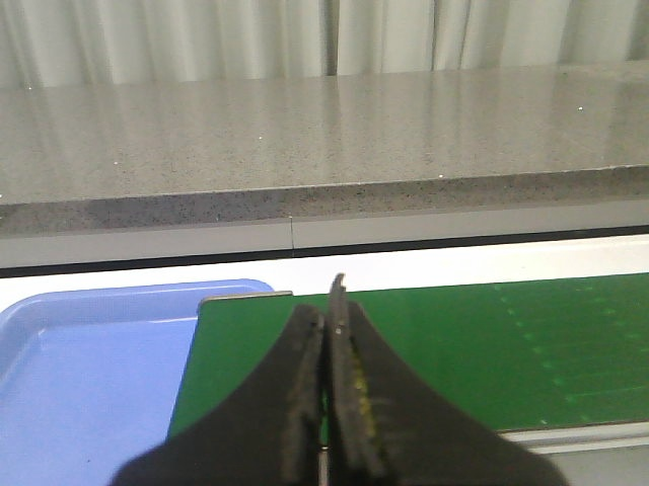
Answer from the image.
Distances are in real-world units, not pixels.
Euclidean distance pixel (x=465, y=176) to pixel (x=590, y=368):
0.290 m.
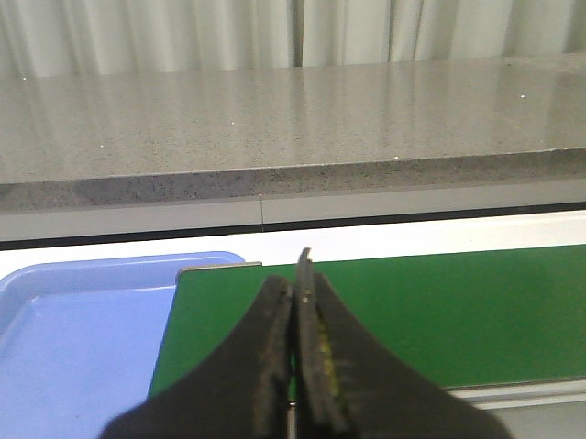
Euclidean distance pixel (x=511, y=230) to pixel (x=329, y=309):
0.575 m.
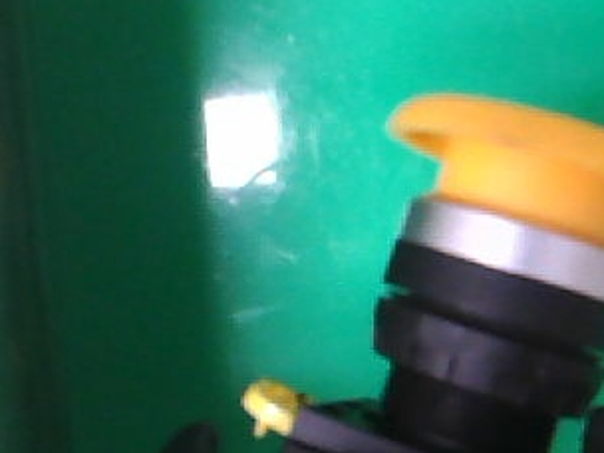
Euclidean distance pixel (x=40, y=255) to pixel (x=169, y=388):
0.056 m.
